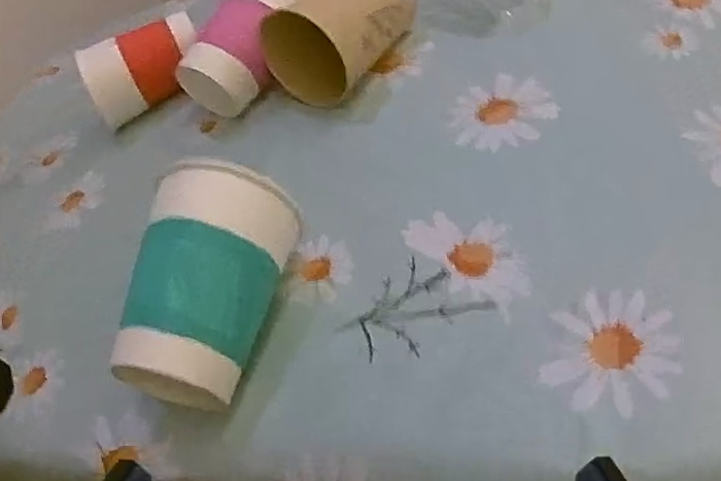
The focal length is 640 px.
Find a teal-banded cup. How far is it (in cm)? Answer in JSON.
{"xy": [219, 238], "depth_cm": 25.2}
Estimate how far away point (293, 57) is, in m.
0.381
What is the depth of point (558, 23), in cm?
35.1
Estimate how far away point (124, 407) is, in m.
0.295
